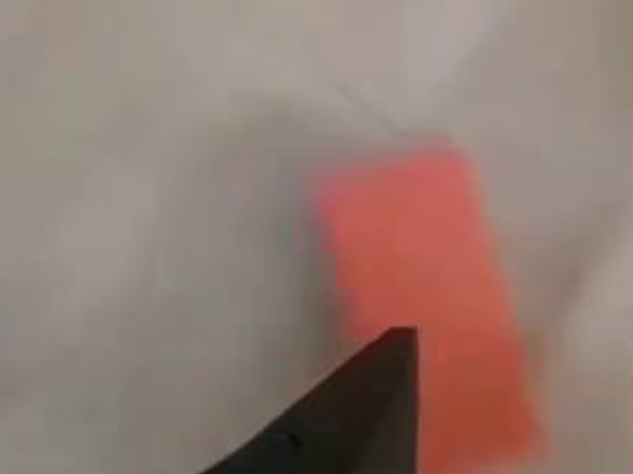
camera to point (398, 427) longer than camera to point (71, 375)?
No.
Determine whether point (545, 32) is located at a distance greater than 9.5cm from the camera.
Yes.
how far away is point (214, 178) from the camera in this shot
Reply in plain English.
It's roughly 15.0cm from the lens.
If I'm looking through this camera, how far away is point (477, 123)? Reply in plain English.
It's about 14.9cm away.
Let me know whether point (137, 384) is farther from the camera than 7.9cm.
Yes.
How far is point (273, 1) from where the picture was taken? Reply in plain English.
Estimated at 15.3cm.
